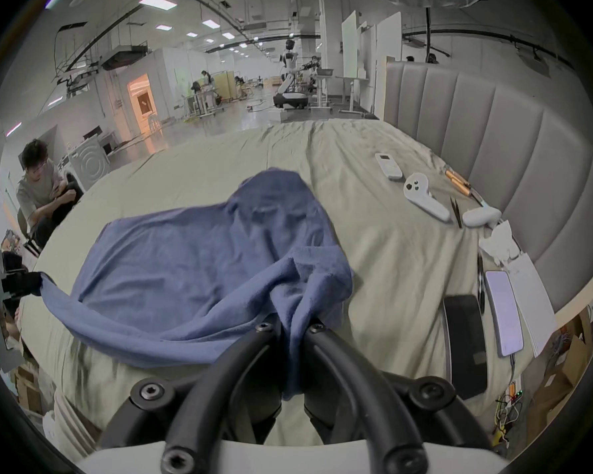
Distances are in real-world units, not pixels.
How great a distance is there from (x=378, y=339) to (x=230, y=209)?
32.2cm

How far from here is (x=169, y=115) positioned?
4.545 meters

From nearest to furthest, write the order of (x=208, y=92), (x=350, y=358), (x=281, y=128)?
(x=350, y=358) → (x=281, y=128) → (x=208, y=92)

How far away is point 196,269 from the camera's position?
0.283 m

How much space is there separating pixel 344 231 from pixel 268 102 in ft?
16.807

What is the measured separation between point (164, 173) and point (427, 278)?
0.827 m

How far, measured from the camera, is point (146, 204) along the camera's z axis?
438mm

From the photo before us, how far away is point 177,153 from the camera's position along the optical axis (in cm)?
70.9

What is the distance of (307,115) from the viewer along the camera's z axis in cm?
286.1

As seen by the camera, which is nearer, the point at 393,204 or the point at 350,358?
the point at 350,358

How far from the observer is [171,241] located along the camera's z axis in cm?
33.0

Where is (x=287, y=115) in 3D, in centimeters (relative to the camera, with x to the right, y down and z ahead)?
(-13.8, -196.4, 263.7)

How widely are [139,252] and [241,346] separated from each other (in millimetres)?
397

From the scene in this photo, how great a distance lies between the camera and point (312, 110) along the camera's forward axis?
315.5cm

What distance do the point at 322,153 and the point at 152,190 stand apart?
0.569 metres

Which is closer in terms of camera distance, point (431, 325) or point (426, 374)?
point (426, 374)

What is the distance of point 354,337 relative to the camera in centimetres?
20.6

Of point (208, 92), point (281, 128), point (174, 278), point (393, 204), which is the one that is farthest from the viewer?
point (208, 92)

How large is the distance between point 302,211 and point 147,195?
1.670 ft

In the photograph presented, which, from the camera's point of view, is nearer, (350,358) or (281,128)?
(350,358)

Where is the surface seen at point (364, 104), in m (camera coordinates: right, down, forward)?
(1.337, -2.569, 2.931)

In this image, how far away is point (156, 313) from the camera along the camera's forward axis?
0.227 metres

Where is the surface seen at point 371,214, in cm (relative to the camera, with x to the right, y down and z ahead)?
(14.7, -4.4, 34.8)
